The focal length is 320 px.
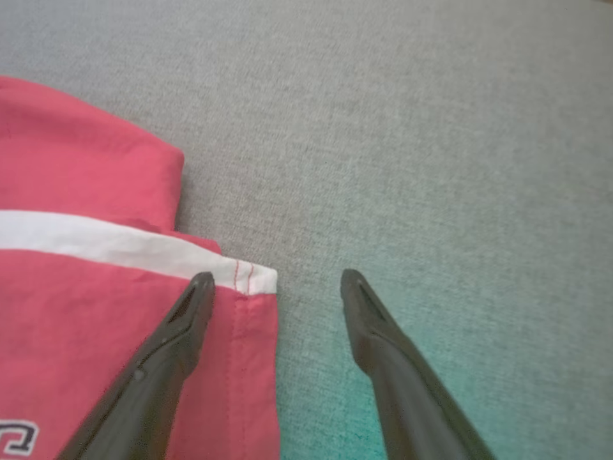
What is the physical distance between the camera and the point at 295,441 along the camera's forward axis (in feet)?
0.346

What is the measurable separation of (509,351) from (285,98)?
0.504ft

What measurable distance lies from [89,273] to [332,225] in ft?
0.314

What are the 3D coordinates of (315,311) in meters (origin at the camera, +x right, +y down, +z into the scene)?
(0.004, 0.032, 0.124)

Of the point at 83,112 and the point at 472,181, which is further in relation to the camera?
the point at 472,181

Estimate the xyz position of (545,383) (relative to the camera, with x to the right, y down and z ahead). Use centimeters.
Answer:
(8.7, 5.6, 11.6)

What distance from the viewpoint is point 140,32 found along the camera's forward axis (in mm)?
205

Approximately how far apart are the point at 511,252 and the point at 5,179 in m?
0.211

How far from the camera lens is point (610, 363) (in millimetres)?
120

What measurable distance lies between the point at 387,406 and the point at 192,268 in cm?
7.6

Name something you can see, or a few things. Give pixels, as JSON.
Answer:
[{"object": "red cloth", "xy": [23, 307]}]

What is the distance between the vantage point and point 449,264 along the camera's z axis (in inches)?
5.26

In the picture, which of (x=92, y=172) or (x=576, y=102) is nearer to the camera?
(x=92, y=172)

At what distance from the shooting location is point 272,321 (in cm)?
11.6

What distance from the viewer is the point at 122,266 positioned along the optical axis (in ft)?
0.332

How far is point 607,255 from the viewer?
0.454ft

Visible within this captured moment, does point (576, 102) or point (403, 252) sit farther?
point (576, 102)

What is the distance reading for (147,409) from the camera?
0.058 m
